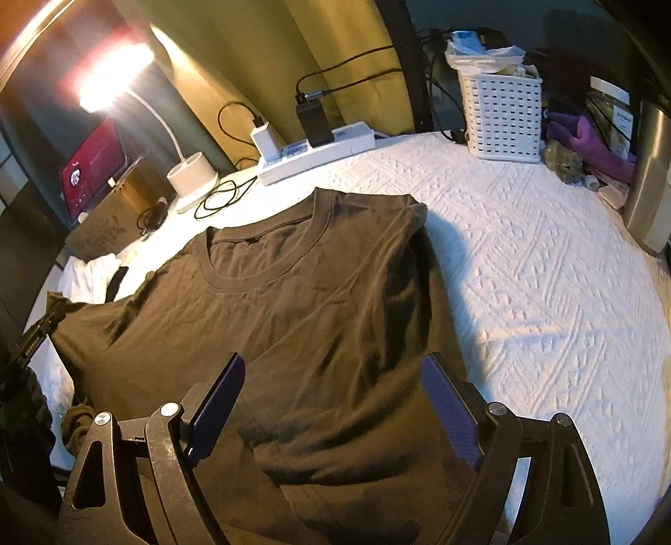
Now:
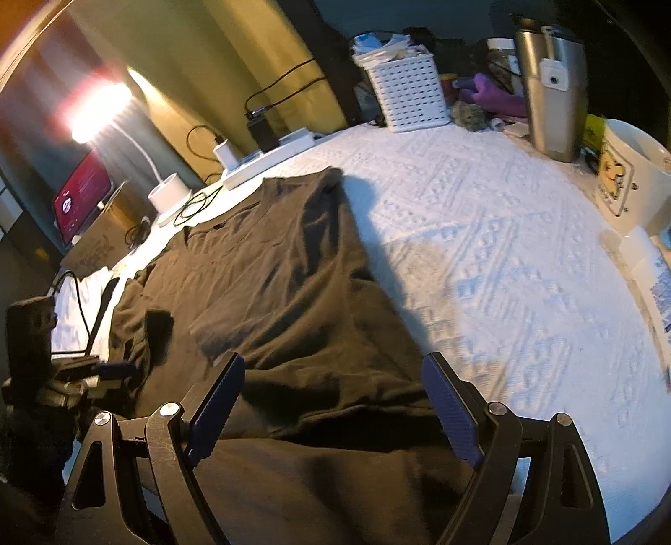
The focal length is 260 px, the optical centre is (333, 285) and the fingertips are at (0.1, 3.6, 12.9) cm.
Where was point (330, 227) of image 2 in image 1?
[419, 308]
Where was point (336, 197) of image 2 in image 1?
[423, 253]
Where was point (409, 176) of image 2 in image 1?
[505, 236]
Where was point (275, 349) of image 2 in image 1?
[340, 467]
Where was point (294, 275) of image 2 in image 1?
[367, 368]
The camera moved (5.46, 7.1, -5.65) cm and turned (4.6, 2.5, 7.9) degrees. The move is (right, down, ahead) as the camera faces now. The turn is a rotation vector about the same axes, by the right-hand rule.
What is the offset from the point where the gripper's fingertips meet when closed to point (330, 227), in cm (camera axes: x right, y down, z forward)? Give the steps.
Same point in image 1: (419, 308)
Lens distortion: small
Corrected for the turn = (419, 308) rotated by (-4.6, -2.5, -7.9) degrees = (411, 317)
Shift in y = 317 - 227 = 90 px
Pixels from centre = 317 - 285 = 32 px
Depth = (focal length * move down - pixels from centre * move ahead) / shift = (260 * 7.1 - 32 * (-5.65)) / 90 = (1846 - (-180.8)) / 90 = 2026.8 / 90 = 22.5 cm
Right of the camera = (x - centre x) * depth / focal length = (330 - 333) * 22.5 / 260 = -0.3 cm
Down from the camera = (y - centre y) * depth / focal length = (227 - 285) * 22.5 / 260 = -5.0 cm
Offset = (right, down, depth) - fingertips = (-0.3, -5.0, 22.5) - (0.1, 3.6, 12.9) = (-0.4, -8.6, 9.6) cm
Between the fingers? no
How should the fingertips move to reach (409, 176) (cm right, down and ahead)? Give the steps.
Same point in image 1: (505, 236)
Lens distortion: too large to triangulate
Estimated depth: about 25.4 cm
Right of the camera: about 8.1 cm
Down from the camera: about -11.8 cm
Offset = (right, down, depth) - fingertips = (8.1, -11.8, 25.4) - (0.1, 3.6, 12.9) = (8.0, -15.4, 12.5) cm
Between the fingers? no
